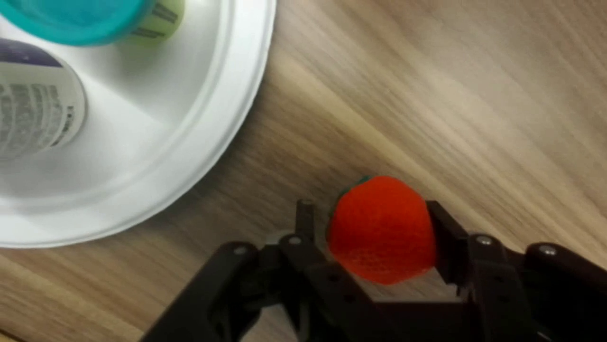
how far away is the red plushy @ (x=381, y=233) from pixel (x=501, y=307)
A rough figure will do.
About 6 cm.
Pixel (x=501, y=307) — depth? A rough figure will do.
About 8 cm.
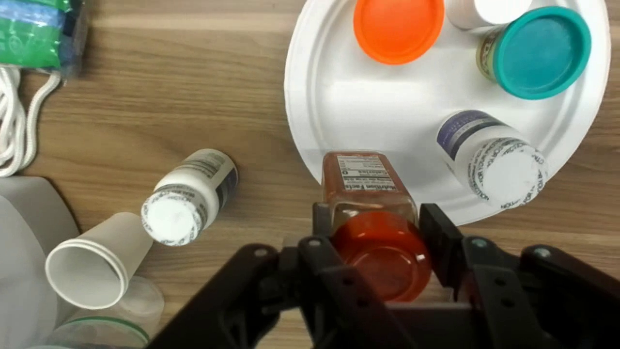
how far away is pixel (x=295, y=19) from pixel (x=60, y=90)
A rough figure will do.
About 20 cm.
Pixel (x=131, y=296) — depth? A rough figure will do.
About 34 cm.
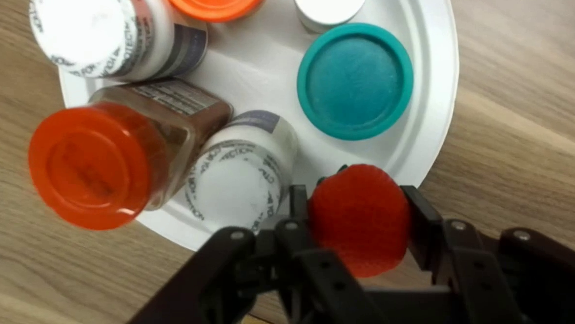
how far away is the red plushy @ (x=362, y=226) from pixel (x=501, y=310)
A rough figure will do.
About 6 cm.
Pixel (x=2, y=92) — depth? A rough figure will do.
About 23 cm.
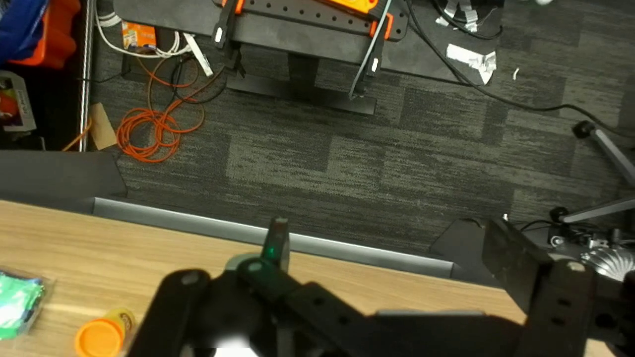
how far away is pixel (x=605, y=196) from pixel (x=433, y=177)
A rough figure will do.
About 75 cm.
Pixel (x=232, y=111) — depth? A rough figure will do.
About 153 cm.
